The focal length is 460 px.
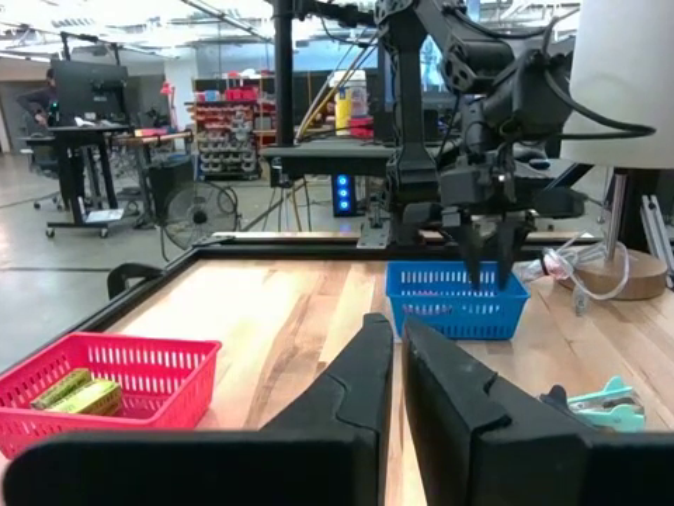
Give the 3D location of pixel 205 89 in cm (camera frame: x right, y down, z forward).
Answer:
(-120.2, -150.2, 422.2)

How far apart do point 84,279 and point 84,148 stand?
4.539 feet

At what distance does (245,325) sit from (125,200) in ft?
12.40

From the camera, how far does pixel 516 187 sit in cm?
46.0

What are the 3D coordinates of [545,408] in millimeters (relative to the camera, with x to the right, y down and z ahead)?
(29, 22, 62)

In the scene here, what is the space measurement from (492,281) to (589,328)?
12.2 centimetres

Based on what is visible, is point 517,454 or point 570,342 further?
point 570,342

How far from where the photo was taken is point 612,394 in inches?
14.63

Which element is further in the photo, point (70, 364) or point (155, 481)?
point (70, 364)

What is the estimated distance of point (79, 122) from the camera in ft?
11.60

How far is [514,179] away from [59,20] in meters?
5.04

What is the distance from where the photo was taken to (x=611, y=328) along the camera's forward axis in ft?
1.70

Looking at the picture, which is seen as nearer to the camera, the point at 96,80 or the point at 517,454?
the point at 517,454

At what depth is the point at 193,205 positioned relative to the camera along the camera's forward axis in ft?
11.53

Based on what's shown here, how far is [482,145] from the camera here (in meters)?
0.45

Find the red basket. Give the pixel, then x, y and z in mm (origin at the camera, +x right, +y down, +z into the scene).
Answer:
(155,368), at (-164, 105, 416)

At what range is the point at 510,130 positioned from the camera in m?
0.44

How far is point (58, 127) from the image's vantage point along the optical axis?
133.63 inches
